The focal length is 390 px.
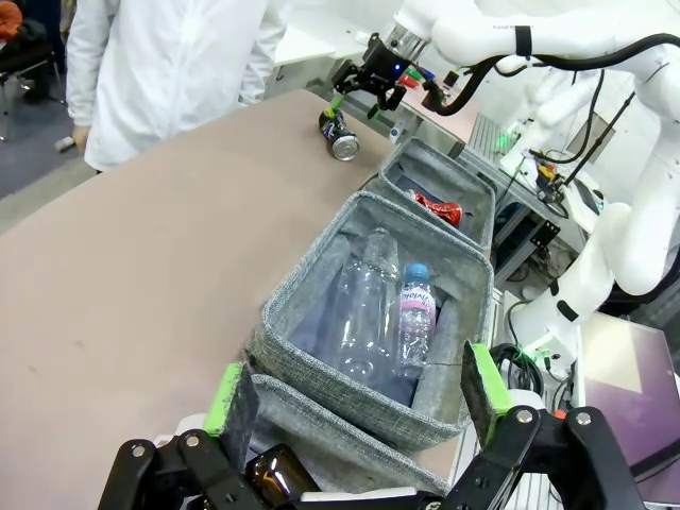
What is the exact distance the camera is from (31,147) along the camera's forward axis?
63.23 inches

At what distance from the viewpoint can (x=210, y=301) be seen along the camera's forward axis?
1.377 ft

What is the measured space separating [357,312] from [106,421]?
0.323 metres

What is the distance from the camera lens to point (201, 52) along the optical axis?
62.6cm

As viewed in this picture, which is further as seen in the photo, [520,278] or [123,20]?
[520,278]

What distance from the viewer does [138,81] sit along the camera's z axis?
0.585 m

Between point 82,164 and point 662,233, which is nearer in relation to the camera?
point 662,233

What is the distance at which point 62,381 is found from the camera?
0.281m

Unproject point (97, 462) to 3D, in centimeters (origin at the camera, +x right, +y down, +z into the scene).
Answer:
(-20.9, 17.4, 25.2)

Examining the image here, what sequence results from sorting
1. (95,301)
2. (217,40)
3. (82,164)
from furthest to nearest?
(82,164) → (217,40) → (95,301)

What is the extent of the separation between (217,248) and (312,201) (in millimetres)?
205

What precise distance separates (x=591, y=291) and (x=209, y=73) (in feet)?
2.953

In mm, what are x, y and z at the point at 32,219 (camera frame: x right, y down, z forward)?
(-382, -51, 368)

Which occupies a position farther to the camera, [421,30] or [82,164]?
[82,164]

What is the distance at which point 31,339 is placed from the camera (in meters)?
0.288

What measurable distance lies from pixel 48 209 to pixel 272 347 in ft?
1.143

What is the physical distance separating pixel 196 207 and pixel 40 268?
0.230 metres

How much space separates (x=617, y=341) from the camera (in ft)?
2.765

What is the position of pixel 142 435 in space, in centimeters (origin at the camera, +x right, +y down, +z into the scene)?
(-17.7, 15.6, 29.0)

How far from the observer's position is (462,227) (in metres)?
0.766

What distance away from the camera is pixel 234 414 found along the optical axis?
111 mm

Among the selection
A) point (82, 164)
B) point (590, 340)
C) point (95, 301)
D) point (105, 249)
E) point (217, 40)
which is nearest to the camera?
point (95, 301)
